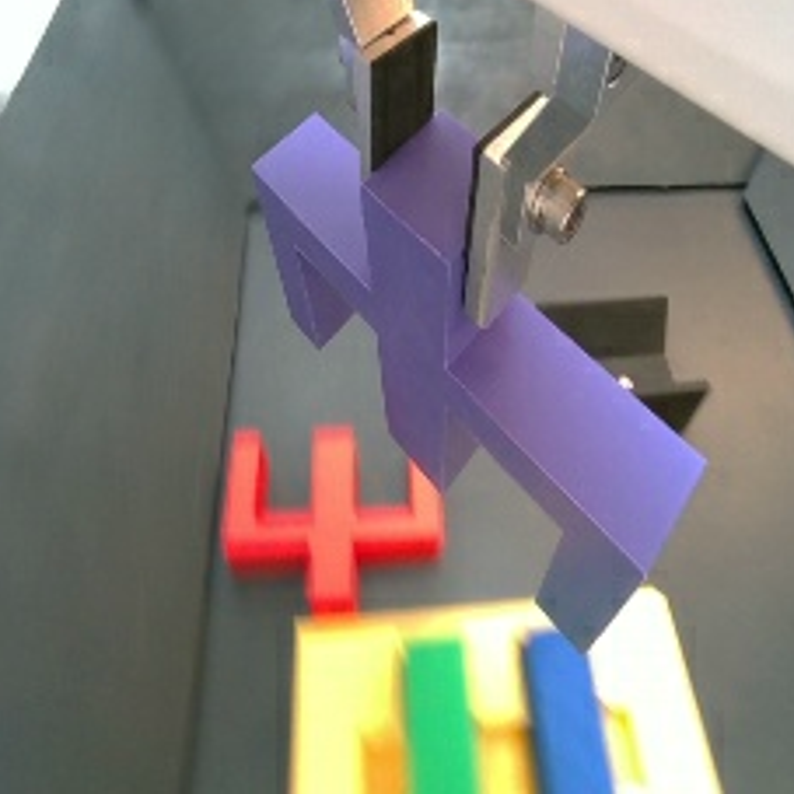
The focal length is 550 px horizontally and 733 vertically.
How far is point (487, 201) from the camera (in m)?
0.122
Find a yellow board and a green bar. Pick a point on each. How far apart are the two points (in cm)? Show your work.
Yellow board: pixel (348, 736), depth ≈ 30.7 cm
Green bar: pixel (435, 701), depth ≈ 29.2 cm
Offset across the image ≈ 5.3 cm
Depth offset = 30.7 - 29.2 = 1.5 cm
Distance = √(offset across the image² + depth offset²) = √(5.3² + 1.5²) = 5.5 cm
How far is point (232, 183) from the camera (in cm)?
57.1
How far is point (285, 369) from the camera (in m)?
0.490
